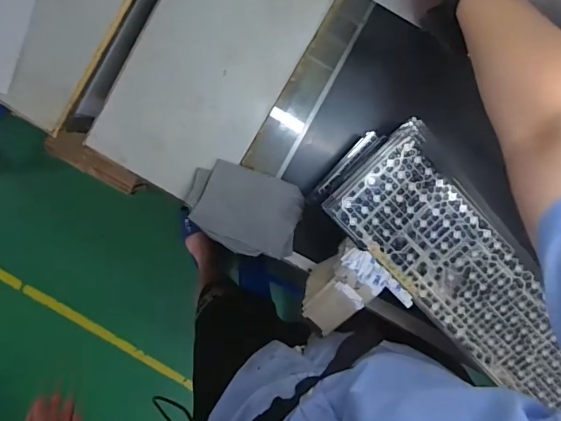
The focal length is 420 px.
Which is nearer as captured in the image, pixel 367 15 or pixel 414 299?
pixel 414 299

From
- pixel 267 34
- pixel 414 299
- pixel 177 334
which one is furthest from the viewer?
pixel 177 334

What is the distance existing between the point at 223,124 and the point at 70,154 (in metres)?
0.918

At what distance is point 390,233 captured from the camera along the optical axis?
51.0 cm

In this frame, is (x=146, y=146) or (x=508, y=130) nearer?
(x=508, y=130)

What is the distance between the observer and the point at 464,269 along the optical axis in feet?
1.738

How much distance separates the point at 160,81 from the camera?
0.565m

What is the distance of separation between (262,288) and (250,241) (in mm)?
746

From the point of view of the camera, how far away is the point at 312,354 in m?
0.552

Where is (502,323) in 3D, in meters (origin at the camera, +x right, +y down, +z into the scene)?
(0.271, 0.139, 0.543)

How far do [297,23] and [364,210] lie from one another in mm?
279

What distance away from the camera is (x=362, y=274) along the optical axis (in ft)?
1.681

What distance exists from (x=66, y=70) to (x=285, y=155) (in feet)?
1.124

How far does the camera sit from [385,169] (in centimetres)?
49.7

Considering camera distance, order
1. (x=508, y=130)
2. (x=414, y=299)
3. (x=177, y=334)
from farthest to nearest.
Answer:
1. (x=177, y=334)
2. (x=414, y=299)
3. (x=508, y=130)

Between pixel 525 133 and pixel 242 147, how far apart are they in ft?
1.125

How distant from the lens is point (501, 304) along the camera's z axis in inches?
21.18

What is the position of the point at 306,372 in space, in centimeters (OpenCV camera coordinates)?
(3.1, 19.6, 51.5)

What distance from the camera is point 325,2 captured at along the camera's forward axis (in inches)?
22.92

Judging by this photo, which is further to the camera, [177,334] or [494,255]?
[177,334]

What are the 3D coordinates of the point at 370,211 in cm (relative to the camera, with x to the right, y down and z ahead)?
(10.4, 0.1, 50.3)

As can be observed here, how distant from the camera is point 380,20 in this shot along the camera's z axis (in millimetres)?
589

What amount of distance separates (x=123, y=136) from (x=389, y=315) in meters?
0.462
